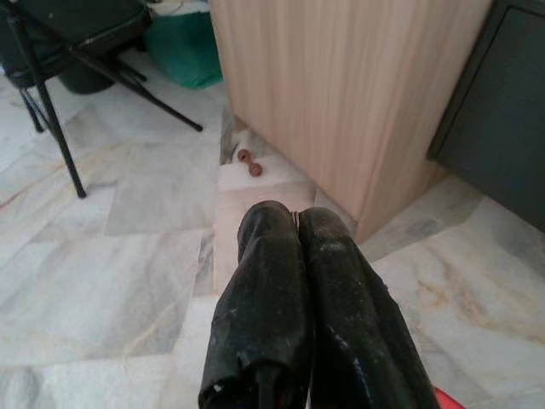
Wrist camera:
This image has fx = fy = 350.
Am I right that the spot at pixel (x=511, y=336) is closer to the camera than the spot at pixel (x=387, y=135), or not?

No.

Which would the camera see as farther away: the spot at pixel (x=35, y=358) or the spot at pixel (x=93, y=177)? Use a full sentence.

In terms of distance to the camera, between the spot at pixel (x=35, y=358) and the spot at pixel (x=93, y=177) the larger belongs to the spot at pixel (x=93, y=177).

distance from the spot at pixel (x=387, y=135) to the spot at pixel (x=93, y=177)? No need to be exact. Use a full sentence.

The spot at pixel (x=387, y=135) and the spot at pixel (x=93, y=177) sit about 35 in from each other.

Seen from the camera, which is farther off, the spot at pixel (x=77, y=158) or the spot at pixel (x=307, y=141)? Use a full sentence.

Between the spot at pixel (x=77, y=158) and the spot at pixel (x=307, y=141), the greater distance from the camera belongs to the spot at pixel (x=77, y=158).

depth from camera for the spot at pixel (x=25, y=205)
No need to be exact. Use a full sentence.

Relative to the camera, the spot at pixel (x=25, y=205) sits at a depth of 40 in.

